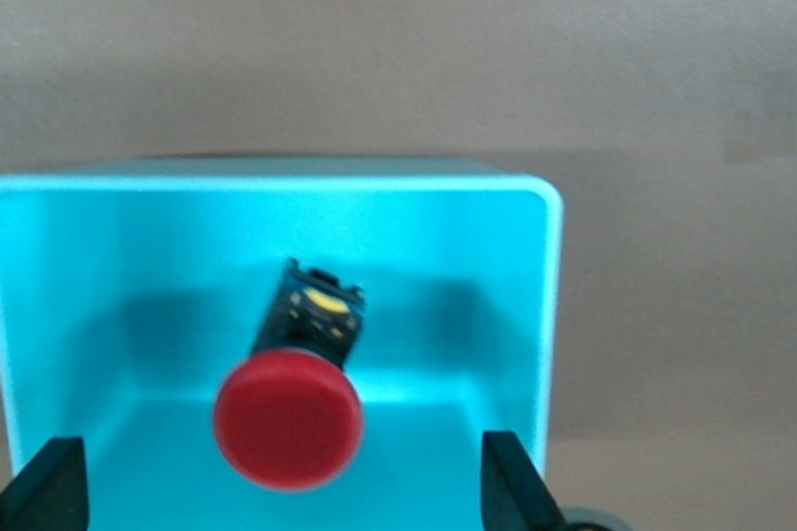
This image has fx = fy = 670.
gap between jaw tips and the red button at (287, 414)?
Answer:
8 mm
